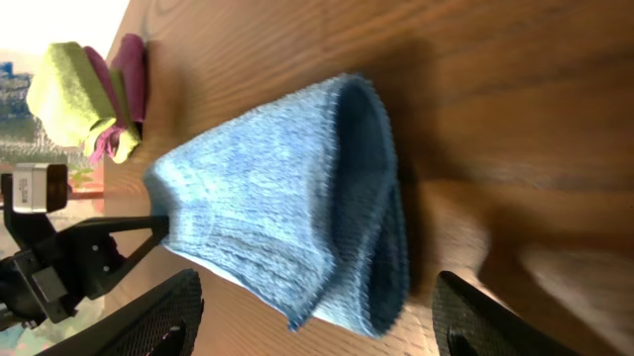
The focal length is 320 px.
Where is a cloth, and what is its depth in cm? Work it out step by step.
Pixel: (273, 191)
Edge pixels: (251, 110), (321, 317)
Size in pixels = sqrt((321 - 251)^2 + (317 - 110)^2) = 219 px
Actual size ≈ 9.6 cm
Depth = focal length * actual size / size in pixels = 320 * 9.6 / 219 = 14.0 cm
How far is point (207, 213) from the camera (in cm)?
23.0
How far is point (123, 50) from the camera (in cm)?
45.9
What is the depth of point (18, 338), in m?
0.955
